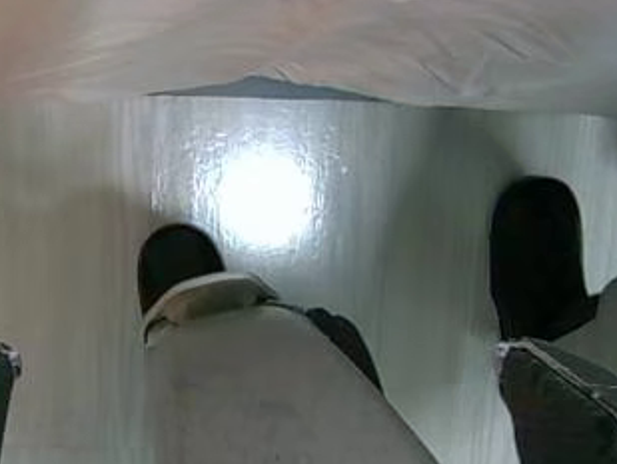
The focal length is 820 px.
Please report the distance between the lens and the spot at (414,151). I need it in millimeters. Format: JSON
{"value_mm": 646}
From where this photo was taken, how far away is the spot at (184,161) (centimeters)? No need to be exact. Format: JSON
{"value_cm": 62}
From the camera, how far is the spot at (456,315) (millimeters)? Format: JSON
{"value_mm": 660}
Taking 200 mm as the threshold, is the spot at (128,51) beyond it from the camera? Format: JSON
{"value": true}
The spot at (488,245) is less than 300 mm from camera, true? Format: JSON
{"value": false}
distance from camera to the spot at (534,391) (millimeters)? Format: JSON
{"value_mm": 108}
